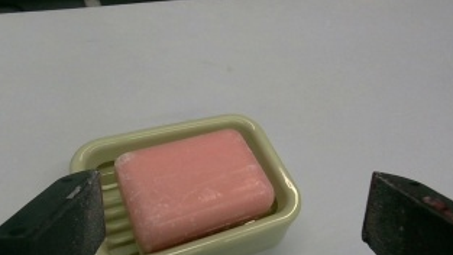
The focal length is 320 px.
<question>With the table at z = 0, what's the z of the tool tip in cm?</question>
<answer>9</answer>
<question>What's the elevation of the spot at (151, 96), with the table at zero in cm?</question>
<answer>0</answer>
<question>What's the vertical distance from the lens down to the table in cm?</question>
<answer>18</answer>
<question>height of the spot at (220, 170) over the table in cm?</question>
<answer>5</answer>
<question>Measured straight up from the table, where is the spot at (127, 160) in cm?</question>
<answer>5</answer>
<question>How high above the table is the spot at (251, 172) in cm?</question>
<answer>5</answer>
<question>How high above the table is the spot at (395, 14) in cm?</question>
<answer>0</answer>
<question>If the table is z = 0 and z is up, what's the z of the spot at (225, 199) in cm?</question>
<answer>4</answer>
